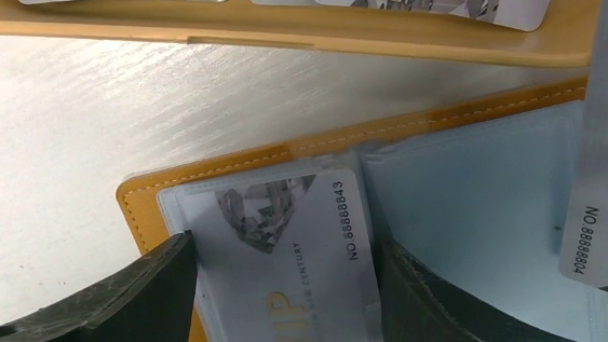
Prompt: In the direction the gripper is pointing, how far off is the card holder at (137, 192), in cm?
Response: roughly 1.5 cm

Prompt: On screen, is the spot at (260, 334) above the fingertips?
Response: nope

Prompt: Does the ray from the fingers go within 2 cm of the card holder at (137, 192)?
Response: nope

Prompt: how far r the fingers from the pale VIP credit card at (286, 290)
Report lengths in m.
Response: roughly 0.015 m

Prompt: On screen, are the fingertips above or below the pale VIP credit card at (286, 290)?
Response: above

